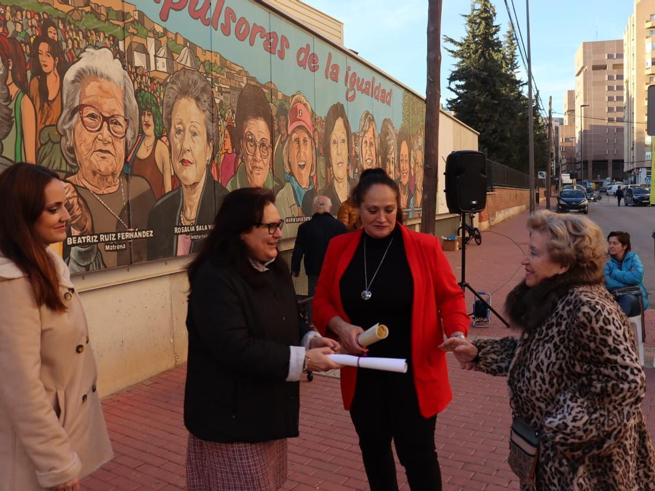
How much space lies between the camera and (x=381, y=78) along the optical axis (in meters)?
13.4

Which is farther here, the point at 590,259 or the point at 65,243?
the point at 65,243

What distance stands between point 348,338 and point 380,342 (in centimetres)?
22

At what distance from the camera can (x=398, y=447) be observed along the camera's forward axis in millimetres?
2698

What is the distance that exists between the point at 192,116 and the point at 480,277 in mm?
8371

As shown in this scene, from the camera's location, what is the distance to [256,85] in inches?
308

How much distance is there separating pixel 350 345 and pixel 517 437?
29.6 inches

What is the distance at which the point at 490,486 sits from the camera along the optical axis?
370 cm

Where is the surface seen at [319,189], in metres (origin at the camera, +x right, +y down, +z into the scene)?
(-0.13, -0.93, 9.97)

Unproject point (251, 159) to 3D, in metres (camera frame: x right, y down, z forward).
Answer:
(-0.98, -1.11, 7.67)

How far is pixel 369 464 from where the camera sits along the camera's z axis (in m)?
2.82

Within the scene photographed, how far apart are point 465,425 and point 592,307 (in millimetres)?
3017

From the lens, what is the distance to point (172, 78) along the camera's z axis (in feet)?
20.2

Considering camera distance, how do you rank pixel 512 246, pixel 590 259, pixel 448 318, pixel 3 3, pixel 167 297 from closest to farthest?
pixel 590 259 → pixel 448 318 → pixel 3 3 → pixel 167 297 → pixel 512 246

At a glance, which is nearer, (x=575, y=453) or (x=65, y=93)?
(x=575, y=453)

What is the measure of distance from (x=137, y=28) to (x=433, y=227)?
17.6 feet

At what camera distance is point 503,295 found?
10950 mm

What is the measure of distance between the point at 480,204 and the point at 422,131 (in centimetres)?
785

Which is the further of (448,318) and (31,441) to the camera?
(448,318)

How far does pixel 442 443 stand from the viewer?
4.40 meters

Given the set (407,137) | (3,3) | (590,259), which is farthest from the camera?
(407,137)

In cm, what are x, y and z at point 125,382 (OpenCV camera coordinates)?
(-192, 130, 564)

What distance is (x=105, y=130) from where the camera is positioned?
17.4 feet
